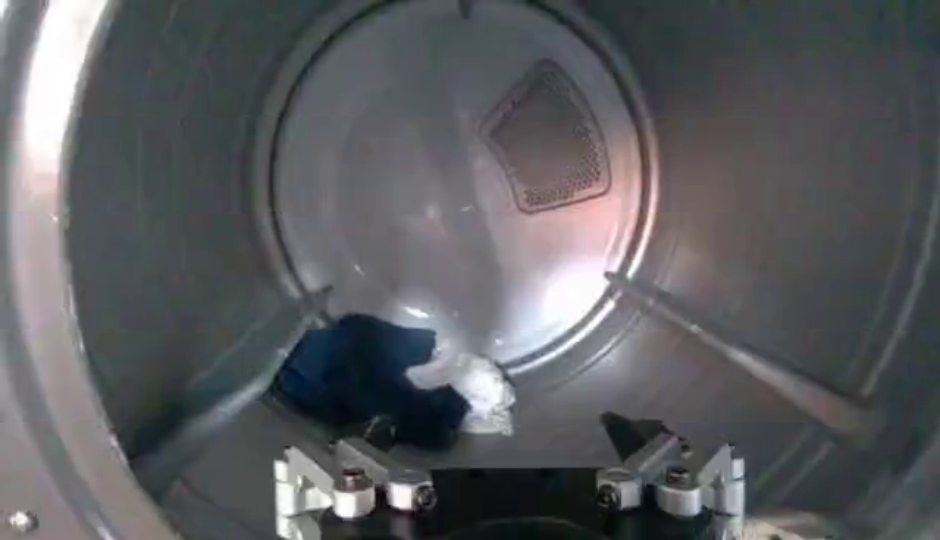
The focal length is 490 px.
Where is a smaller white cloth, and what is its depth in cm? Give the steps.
Pixel: (461, 370)
Edge pixels: (435, 354), (512, 429)
Size in pixels = √((512 − 435)² + (429 − 354)²) = 107 px
Physical size ≈ 1.3 cm
Distance from the camera = focal length × physical size / size in pixels = 490 × 1.3 / 107 = 6.0 cm
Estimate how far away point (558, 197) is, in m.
0.061
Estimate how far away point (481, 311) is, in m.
0.062
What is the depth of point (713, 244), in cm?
5.0
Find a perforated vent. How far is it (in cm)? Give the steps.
Pixel: (544, 137)
Edge pixels: (517, 84), (576, 202)
Size in pixels = √((576 − 517)² + (202 − 84)²) = 132 px
Physical size ≈ 1.6 cm
Distance from the camera = focal length × physical size / size in pixels = 490 × 1.6 / 132 = 5.9 cm
